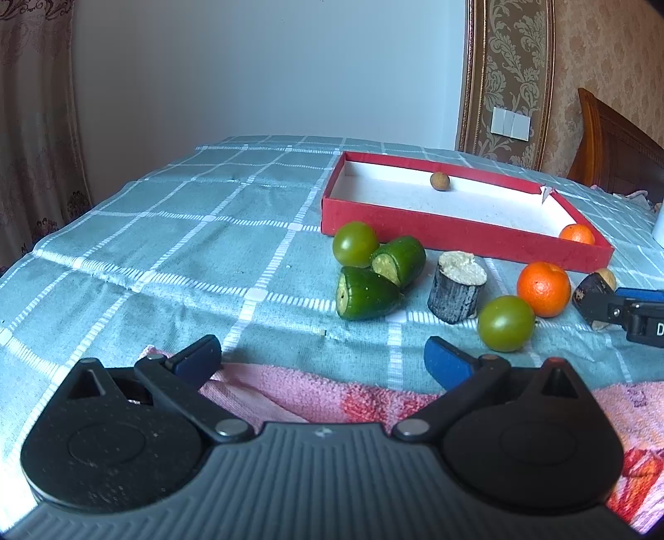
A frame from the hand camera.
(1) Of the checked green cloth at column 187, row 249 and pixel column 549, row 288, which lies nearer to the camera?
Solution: pixel column 549, row 288
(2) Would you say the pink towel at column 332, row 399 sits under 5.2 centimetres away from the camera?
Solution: no
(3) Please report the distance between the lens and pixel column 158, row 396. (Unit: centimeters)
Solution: 7.1 centimetres
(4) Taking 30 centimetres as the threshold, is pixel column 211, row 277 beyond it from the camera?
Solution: no
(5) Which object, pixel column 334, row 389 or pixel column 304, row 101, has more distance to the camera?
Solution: pixel column 304, row 101
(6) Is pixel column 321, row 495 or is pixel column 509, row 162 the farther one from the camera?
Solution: pixel column 509, row 162
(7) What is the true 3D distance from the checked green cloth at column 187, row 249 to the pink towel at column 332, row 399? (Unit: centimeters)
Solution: 17.9 centimetres
